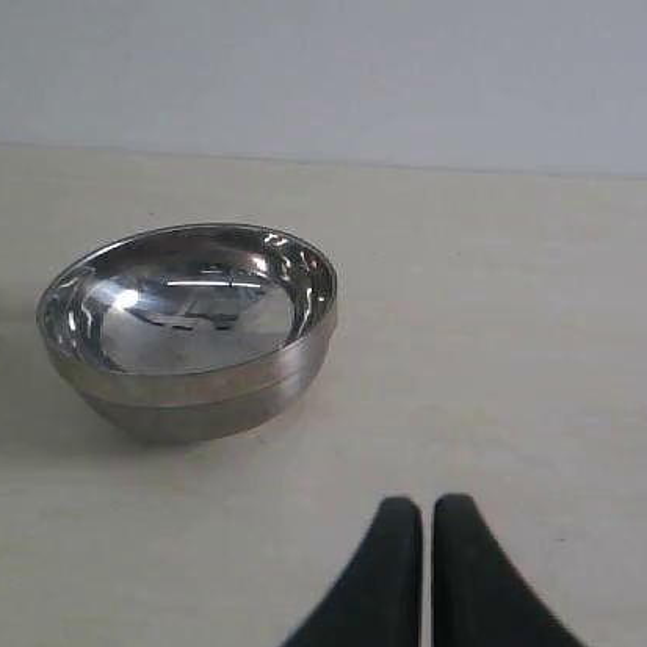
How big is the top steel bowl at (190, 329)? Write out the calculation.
True size ~ 12.3 cm
Opposite edges: (41, 332), (331, 332)
Size in pixels = 331 - 41 = 290 px
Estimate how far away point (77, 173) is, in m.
0.628
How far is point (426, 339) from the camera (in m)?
0.449
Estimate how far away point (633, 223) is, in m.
0.583
